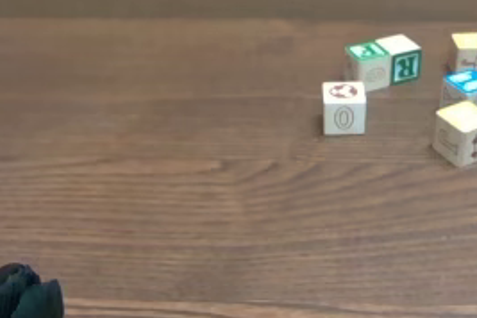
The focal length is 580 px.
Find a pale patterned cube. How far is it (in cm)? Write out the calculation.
Pixel: (343, 93)
Endpoints: (343, 83), (343, 134)
Apparent size = 134 - 83 = 51 px
Actual size ≈ 3.8 cm
Distance from the camera = focal length × actual size / apparent size = 580 × 3.8 / 51 = 43.2 cm
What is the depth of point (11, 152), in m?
0.42
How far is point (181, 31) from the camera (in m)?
0.60
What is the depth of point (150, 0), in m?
0.66
